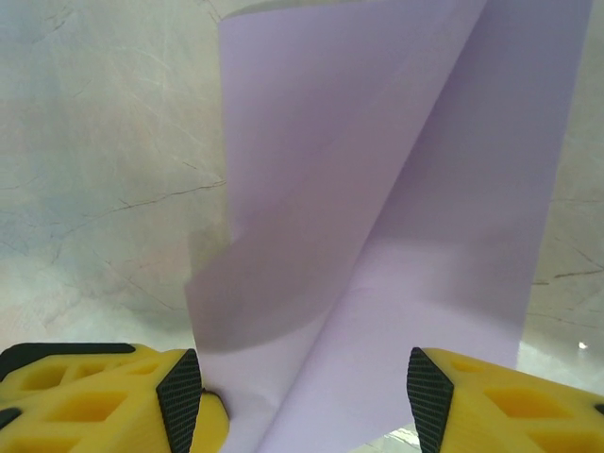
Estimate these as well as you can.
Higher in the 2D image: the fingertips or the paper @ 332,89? the paper @ 332,89
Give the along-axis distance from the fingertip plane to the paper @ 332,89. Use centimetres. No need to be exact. 5 cm
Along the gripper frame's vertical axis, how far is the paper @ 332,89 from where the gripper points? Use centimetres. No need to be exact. up 6 cm
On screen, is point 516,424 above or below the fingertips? below
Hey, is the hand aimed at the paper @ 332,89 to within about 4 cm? no
